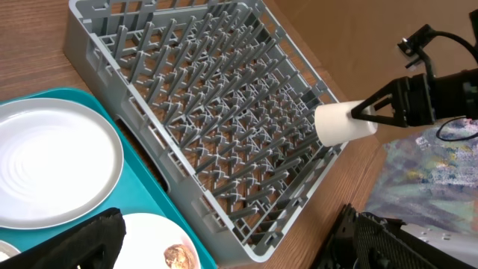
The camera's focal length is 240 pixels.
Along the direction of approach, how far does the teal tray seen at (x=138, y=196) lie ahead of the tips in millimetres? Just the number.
232
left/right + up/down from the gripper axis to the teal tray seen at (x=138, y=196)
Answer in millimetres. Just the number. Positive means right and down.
-161, 186
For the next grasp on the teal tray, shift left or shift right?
left
